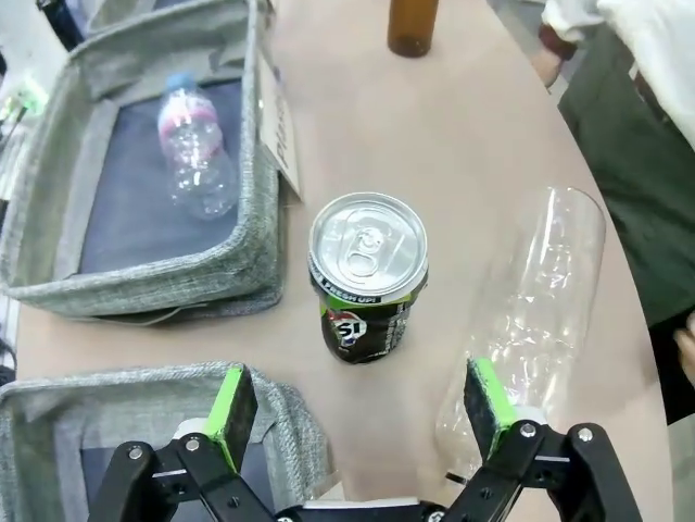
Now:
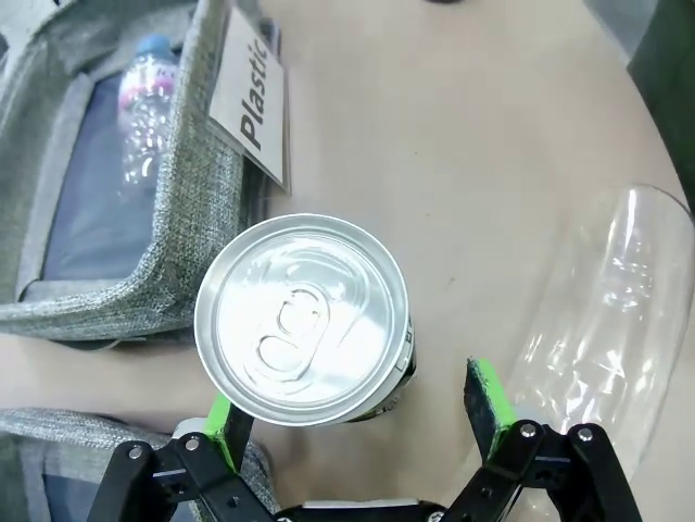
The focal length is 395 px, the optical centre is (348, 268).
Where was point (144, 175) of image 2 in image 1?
[197, 184]
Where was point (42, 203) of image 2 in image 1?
[76, 209]
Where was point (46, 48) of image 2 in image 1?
[78, 73]
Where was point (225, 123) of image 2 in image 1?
[269, 146]
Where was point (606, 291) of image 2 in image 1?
[538, 271]
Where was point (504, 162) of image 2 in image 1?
[460, 181]
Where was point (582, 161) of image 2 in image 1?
[518, 178]
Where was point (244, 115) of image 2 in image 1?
[277, 142]
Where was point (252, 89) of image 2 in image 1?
[279, 123]
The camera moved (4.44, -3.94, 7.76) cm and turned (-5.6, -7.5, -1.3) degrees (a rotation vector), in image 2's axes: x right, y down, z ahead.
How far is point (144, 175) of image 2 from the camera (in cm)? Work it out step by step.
Same point in image 1: (197, 184)
Lens distortion: too large to triangulate
Estimated depth ≈ 20.9 cm
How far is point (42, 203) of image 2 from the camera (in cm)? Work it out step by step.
Same point in image 1: (76, 209)
Lens distortion: too large to triangulate
Estimated depth ≈ 26.8 cm
